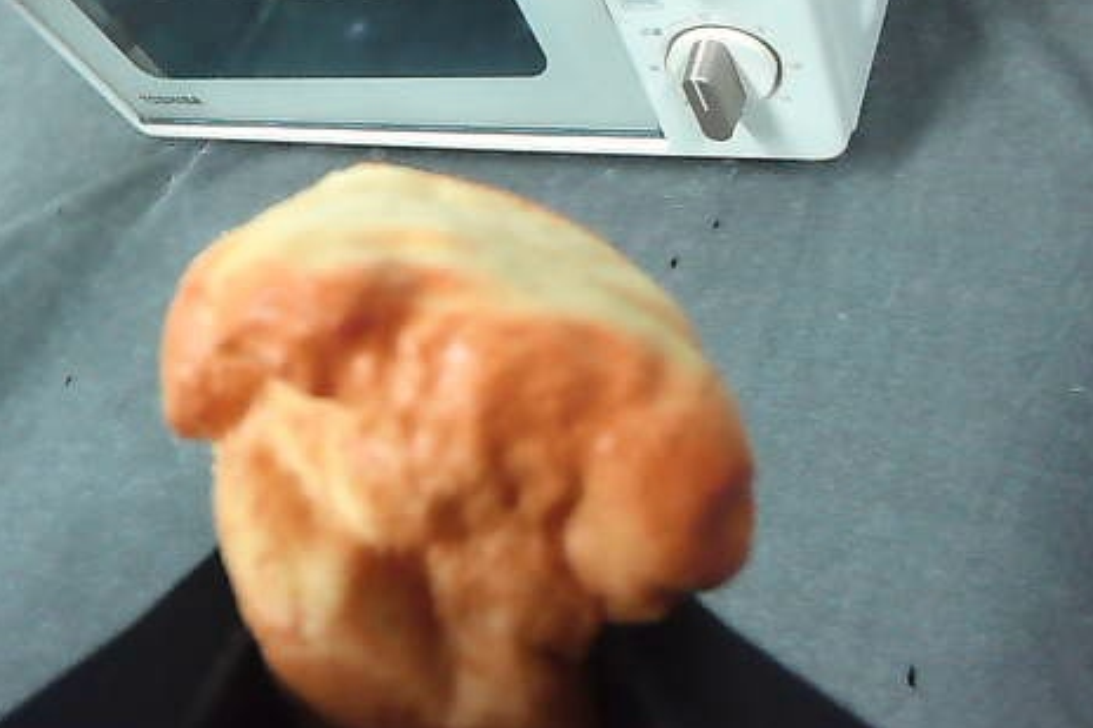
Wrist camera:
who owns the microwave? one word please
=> unknown
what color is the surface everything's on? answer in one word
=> grey
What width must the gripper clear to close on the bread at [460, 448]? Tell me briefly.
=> Looks like 1.8 in.
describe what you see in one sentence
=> a piece of golden-brown bread is held up close by a black gripper, with a white toshiba microwave behind it on a grey surface.
